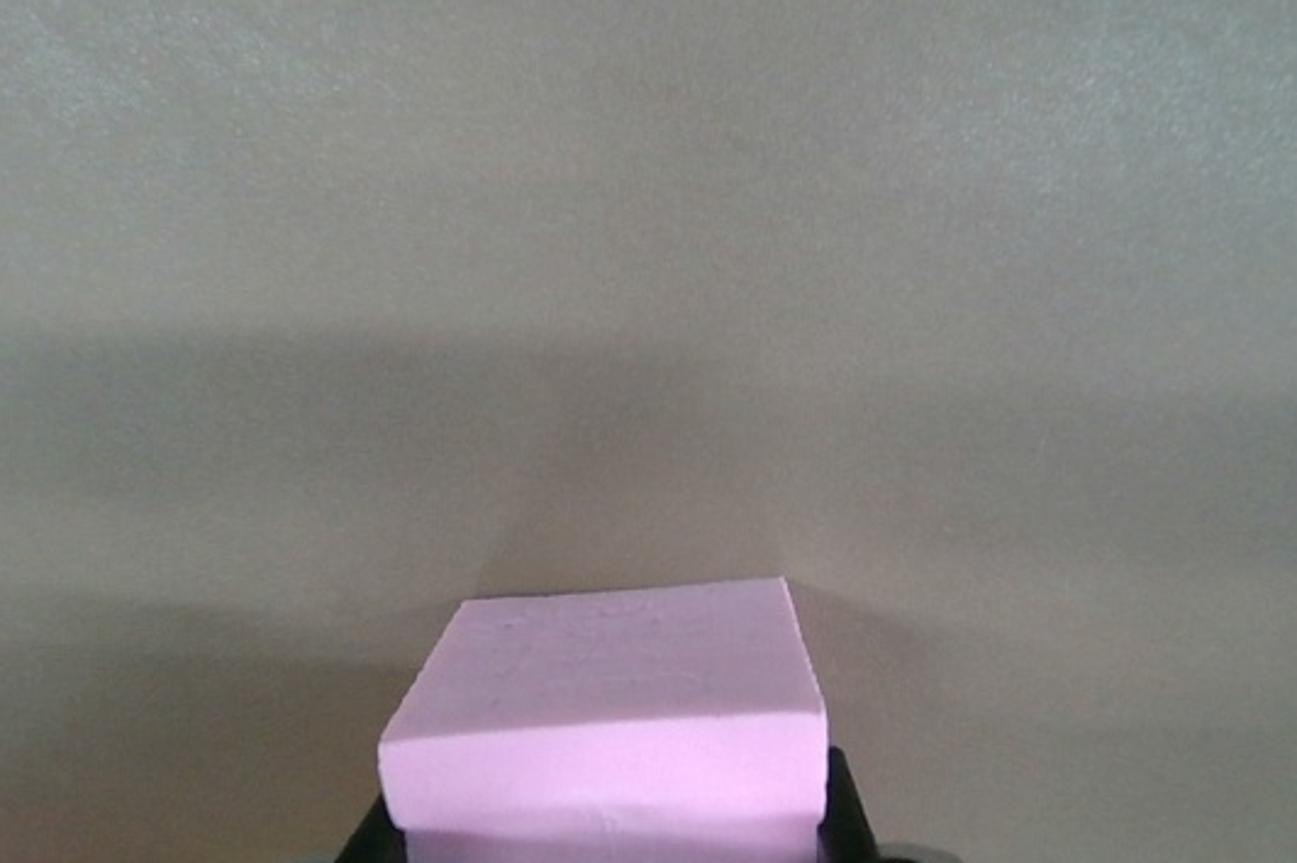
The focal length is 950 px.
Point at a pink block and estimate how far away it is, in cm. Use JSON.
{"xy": [600, 761], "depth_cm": 12.3}
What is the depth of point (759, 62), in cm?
16.1
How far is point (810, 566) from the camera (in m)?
0.179
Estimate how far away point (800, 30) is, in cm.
16.0
